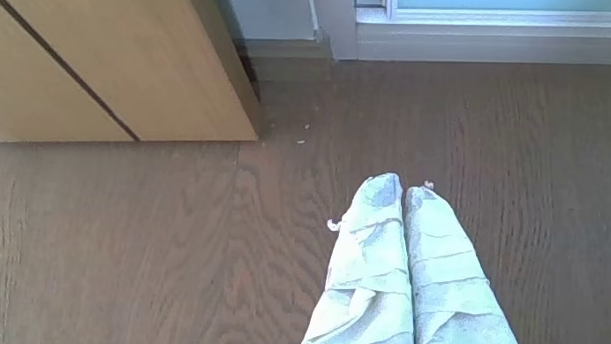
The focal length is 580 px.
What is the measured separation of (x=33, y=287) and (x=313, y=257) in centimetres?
33.9

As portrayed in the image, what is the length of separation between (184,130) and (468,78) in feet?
1.205

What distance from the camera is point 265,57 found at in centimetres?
73.9

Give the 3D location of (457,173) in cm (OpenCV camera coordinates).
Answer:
(18.9, 0.3, 70.5)

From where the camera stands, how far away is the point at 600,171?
68.7 cm

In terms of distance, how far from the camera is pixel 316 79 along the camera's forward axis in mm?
769

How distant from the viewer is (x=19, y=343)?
0.682 meters

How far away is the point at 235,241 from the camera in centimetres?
70.1

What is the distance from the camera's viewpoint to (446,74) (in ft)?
2.487

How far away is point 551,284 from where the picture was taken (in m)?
0.642

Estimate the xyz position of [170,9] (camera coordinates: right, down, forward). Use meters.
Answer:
(-0.108, -0.130, 0.486)

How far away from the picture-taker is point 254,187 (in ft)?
2.380

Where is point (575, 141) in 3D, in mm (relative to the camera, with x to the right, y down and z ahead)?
(338, -37, 705)

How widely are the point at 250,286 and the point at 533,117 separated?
0.412 metres

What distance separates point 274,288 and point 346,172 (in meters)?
0.169

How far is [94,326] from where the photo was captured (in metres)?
0.680

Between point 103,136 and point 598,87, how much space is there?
0.626 m

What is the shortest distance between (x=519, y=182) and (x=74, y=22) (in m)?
0.510
